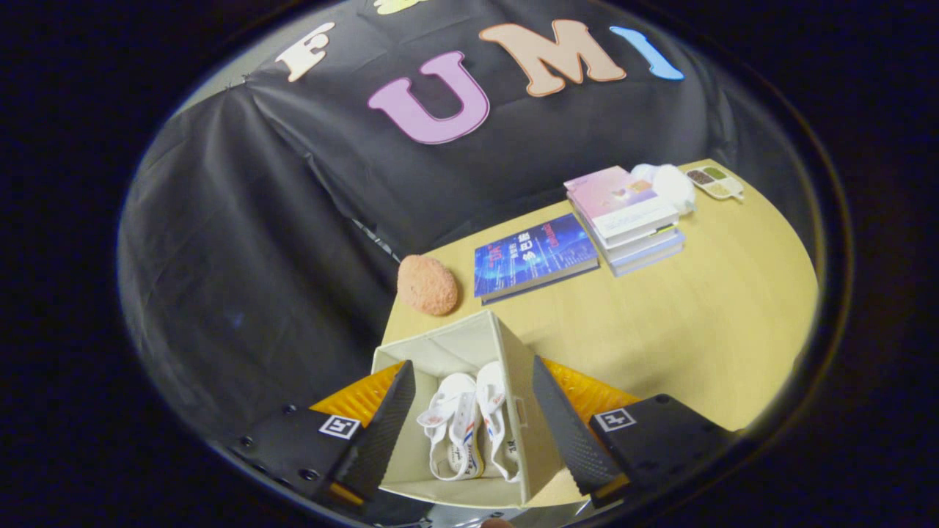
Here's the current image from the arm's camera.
From where this photo was taken, how far away is the blue book? Reply in plain English. -> About 19.4 inches.
How wide should I open the fingers to get around the orange fuzzy ball? Reply in plain English. -> Approximately 6.1 inches.
How far away from the viewer does the orange fuzzy ball sit? Reply in plain English. -> The orange fuzzy ball sits about 20.5 inches away.
